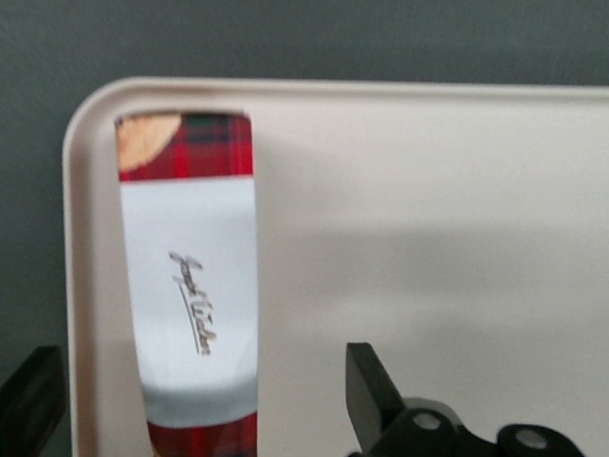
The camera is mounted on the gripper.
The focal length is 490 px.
Q: Required end-effector translation to the flat pale pink-beige tray seen at (459, 233), in meters? Just the number. Count left and up and forward as positive.
A: (-0.115, 0.022, 0.065)
